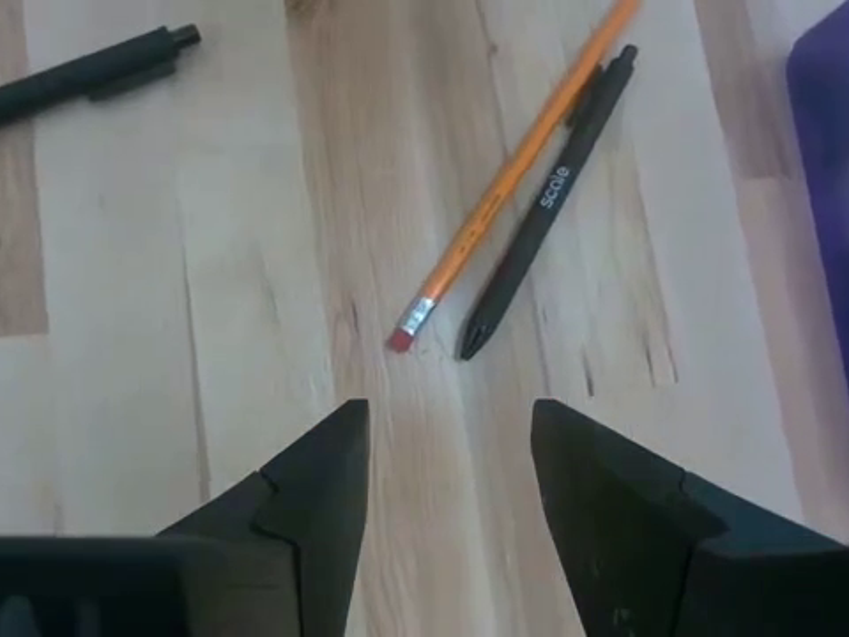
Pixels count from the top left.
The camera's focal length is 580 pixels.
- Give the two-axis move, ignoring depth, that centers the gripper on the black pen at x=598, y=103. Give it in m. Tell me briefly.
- 0.067 meters right and 0.057 meters up should do it.
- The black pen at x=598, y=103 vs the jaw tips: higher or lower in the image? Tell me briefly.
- In the image, the black pen at x=598, y=103 appears higher than the jaw tips.
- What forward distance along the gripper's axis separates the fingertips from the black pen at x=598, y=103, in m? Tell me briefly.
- About 0.143 meters along the axis.
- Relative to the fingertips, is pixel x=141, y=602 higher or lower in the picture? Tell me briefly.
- In the picture, pixel x=141, y=602 appears lower than the fingertips.
